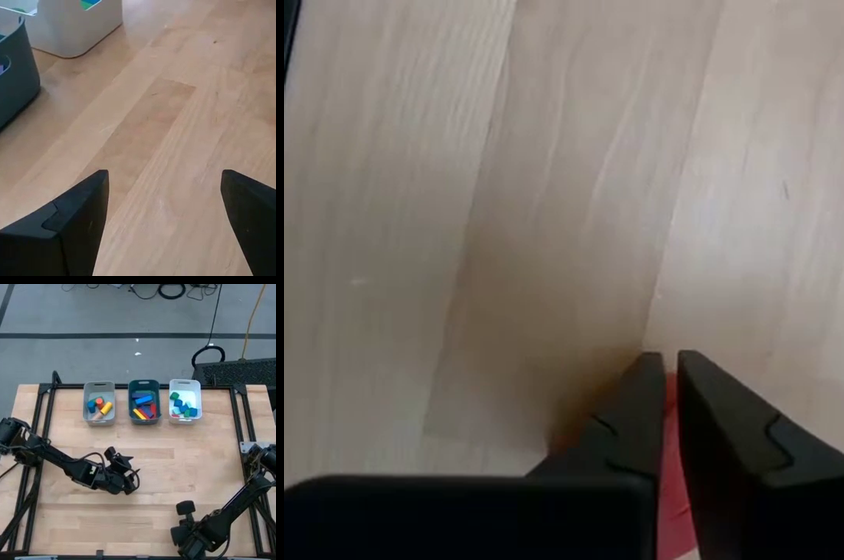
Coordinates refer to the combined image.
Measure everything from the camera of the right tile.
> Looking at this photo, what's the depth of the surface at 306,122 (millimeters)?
Somewhere near 114mm.
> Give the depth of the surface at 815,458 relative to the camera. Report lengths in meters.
It's 0.058m away.
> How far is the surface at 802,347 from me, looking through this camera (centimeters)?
12.1cm from the camera.
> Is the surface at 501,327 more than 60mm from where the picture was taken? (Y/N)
Y
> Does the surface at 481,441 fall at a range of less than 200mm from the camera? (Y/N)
Y
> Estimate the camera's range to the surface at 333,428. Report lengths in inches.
About 4.7in from the camera.
